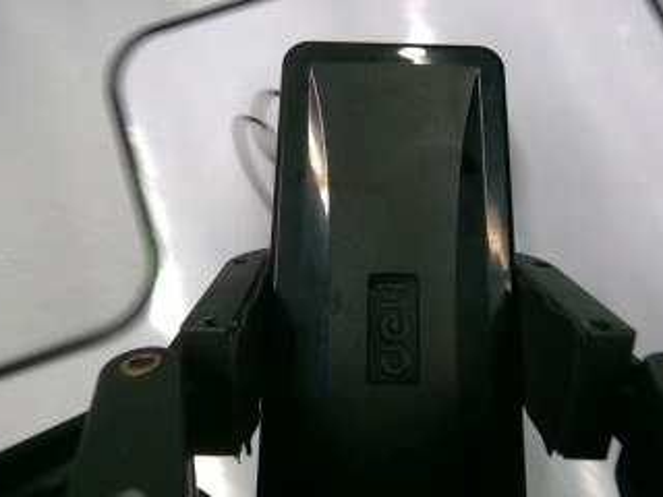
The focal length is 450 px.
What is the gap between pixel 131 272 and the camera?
0.122 meters

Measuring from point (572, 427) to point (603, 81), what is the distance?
10.7 centimetres

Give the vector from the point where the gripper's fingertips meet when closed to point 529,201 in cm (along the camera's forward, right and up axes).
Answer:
(0.9, 4.3, 1.9)

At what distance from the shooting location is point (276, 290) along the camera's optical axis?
0.257 ft

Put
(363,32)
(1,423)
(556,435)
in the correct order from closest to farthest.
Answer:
(556,435) → (1,423) → (363,32)

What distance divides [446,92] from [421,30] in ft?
0.206

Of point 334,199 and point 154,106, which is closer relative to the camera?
point 334,199

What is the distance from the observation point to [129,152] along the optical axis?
0.129 m

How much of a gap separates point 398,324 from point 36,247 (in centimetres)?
10.6

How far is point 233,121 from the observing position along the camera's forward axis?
0.419 ft

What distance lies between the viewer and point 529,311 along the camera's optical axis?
7.4 centimetres

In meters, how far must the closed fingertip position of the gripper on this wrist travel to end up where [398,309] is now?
0.038

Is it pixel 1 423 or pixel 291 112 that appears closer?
pixel 291 112

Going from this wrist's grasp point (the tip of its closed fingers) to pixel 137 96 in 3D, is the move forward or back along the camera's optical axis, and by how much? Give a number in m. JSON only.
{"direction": "forward", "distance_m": 0.018}

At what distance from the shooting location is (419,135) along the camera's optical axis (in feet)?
0.263

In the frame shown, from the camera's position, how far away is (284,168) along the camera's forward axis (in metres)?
0.083

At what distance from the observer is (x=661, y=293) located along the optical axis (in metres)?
0.115

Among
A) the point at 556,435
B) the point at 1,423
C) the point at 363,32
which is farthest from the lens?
the point at 363,32

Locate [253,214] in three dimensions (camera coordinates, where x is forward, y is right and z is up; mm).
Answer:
(122, -21, 9)

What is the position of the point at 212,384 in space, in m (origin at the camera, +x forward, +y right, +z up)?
(0.064, -0.017, -0.019)

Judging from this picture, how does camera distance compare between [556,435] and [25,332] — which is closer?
[556,435]

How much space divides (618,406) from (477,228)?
0.034 metres

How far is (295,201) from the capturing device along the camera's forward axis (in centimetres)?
8.1

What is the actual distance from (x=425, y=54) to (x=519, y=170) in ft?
0.176

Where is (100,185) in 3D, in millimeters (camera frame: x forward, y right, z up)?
(128, -65, 18)

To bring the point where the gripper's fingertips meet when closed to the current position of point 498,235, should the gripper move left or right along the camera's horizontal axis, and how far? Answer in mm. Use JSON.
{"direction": "right", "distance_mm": 18}
